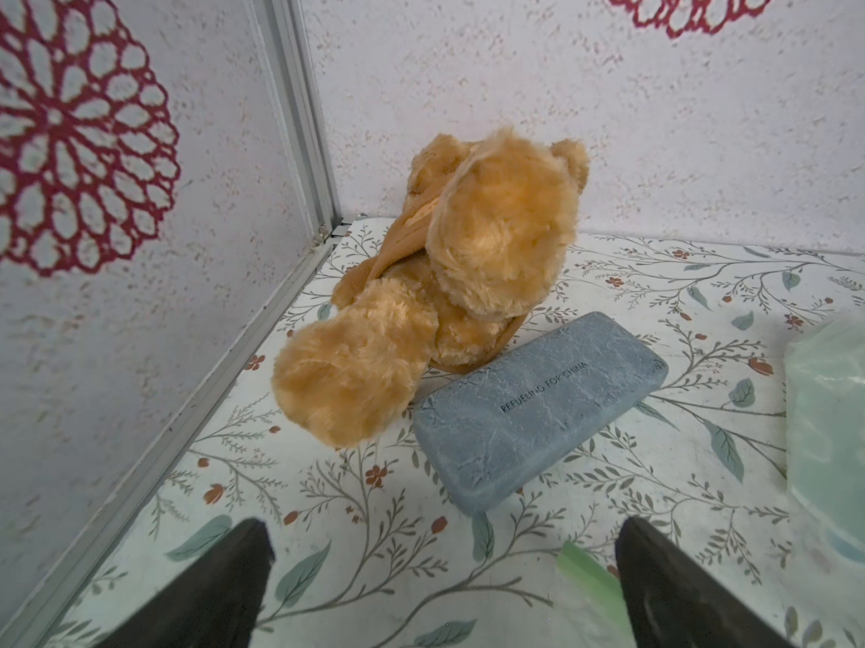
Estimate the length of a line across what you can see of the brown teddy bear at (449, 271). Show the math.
True size: about 15.7 cm
Edges: (329, 445), (537, 144)
Apparent size = sqrt((537 - 329)^2 + (445 - 144)^2) = 366 px
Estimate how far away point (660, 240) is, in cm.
44.9
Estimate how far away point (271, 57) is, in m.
0.38
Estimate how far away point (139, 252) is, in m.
0.28
